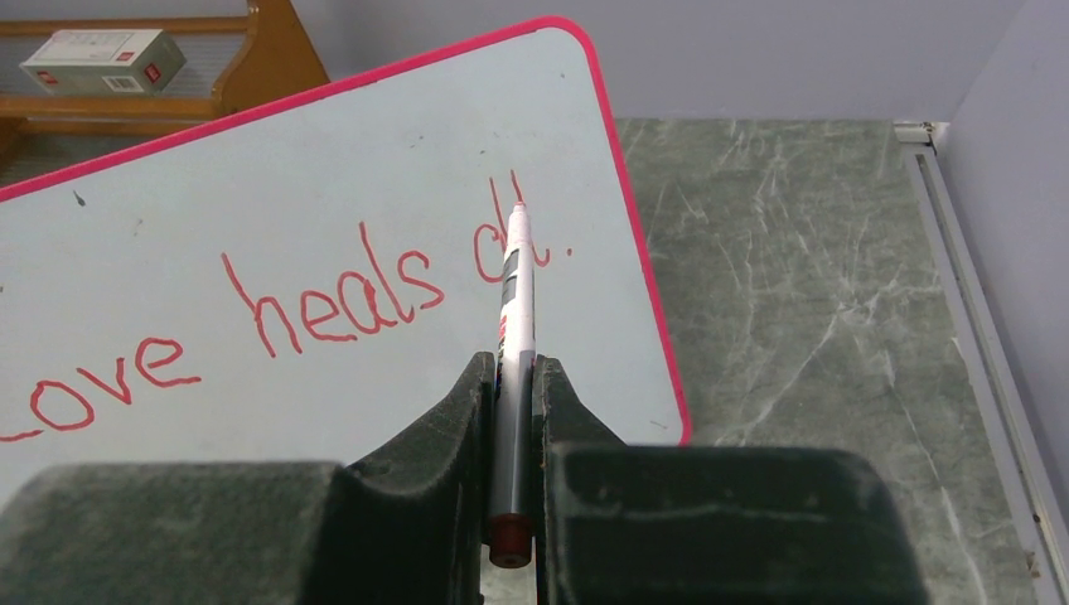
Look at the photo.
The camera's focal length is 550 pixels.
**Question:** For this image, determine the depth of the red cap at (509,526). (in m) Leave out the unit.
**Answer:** 0.100

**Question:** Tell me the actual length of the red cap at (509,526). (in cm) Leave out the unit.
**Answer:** 1.0

